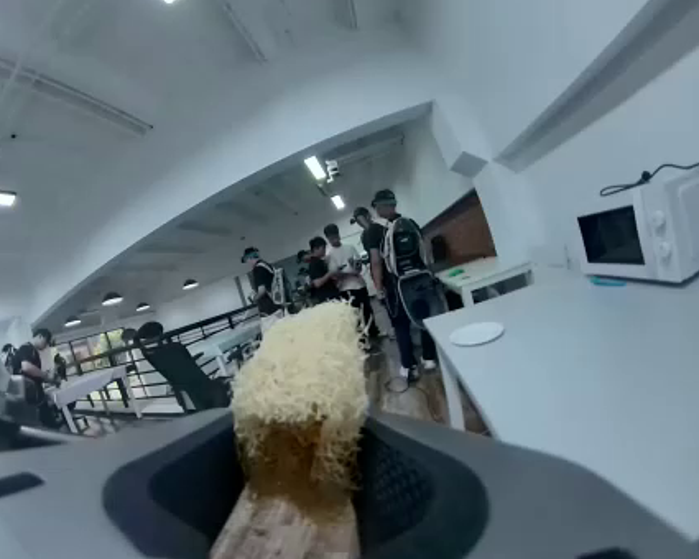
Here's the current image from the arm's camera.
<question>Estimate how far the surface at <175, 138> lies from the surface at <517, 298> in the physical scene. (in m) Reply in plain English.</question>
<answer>It's about 3.12 m.</answer>
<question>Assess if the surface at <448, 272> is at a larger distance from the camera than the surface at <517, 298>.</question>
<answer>Yep</answer>
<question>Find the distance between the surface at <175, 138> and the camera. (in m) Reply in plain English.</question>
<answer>Depth: 2.02 m.</answer>
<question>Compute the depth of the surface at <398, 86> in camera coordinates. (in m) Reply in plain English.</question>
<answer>Depth: 1.83 m.</answer>
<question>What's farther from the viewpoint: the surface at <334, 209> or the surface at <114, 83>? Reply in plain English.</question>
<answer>The surface at <334, 209> is further away.</answer>
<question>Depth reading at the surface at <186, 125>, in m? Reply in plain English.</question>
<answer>That's 1.99 m.</answer>
